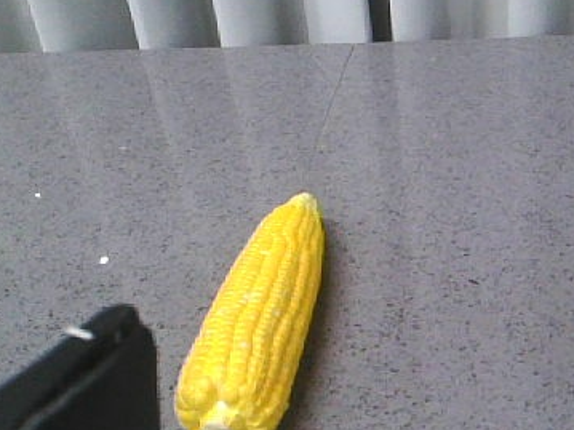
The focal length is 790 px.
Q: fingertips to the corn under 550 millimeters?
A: yes
